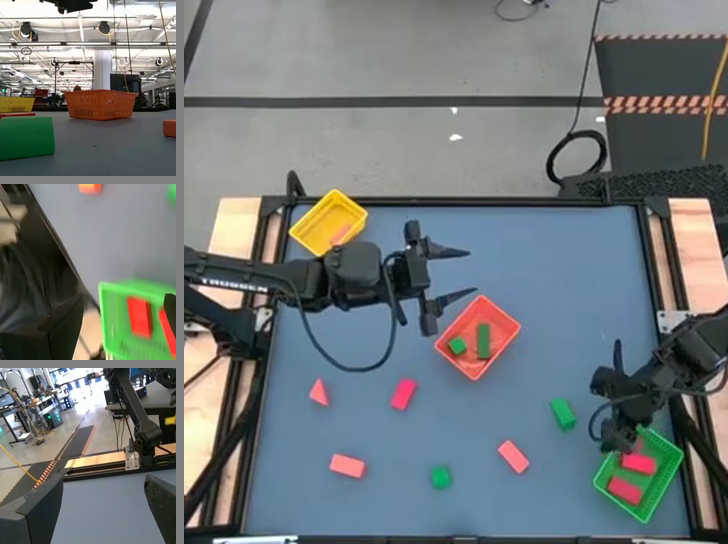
> Report the distance the green tray at <156, 326> lies ahead of the fingertips along the gripper's heading.
[A] 0.075 meters
[B] 0.022 meters
[C] 0.012 meters
[D] 0.040 meters
A
> Calculate the tool-frame translation, excluding approach, that aligns the gripper with the green tray at <156, 326>.
[A] right 0.052 meters / down 0.083 meters
[B] right 0.052 meters / up 0.083 meters
[C] left 0.052 meters / up 0.083 meters
[D] left 0.052 meters / down 0.083 meters
A
